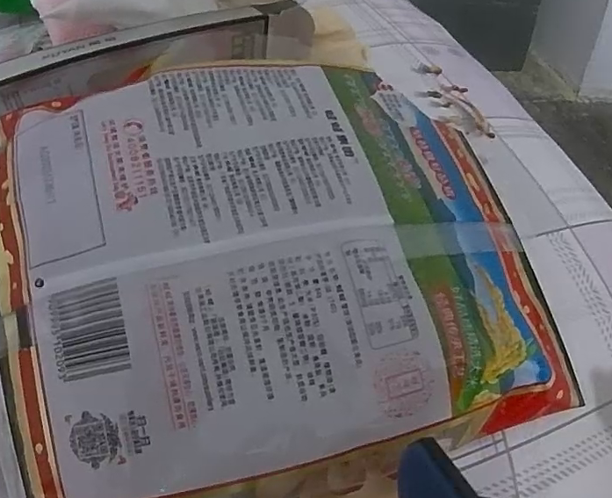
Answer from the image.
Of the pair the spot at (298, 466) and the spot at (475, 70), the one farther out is the spot at (475, 70).
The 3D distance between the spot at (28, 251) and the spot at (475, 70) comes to 347 mm.
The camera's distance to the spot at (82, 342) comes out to 162 mm.
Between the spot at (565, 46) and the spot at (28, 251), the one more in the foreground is the spot at (28, 251).
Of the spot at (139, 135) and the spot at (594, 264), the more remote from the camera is the spot at (594, 264).
